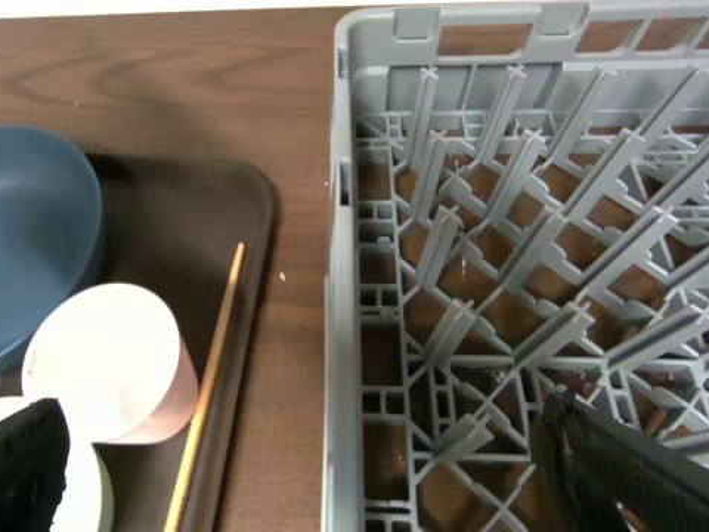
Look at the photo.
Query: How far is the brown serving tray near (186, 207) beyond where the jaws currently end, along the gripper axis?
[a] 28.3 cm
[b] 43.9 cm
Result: [a] 28.3 cm
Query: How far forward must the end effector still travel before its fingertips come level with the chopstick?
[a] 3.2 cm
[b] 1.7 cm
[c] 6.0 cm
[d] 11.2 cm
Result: [d] 11.2 cm
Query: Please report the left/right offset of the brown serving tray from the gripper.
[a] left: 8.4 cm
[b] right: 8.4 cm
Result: [a] left: 8.4 cm
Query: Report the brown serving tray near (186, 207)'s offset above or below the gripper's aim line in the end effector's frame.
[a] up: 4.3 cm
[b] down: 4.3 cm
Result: [b] down: 4.3 cm
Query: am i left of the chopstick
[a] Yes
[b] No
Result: [b] No
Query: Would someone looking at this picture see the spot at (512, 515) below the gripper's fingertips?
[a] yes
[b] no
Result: [a] yes
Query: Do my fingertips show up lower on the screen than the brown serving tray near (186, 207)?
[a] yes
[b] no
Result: [a] yes
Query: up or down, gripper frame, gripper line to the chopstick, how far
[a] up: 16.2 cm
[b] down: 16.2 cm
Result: [b] down: 16.2 cm
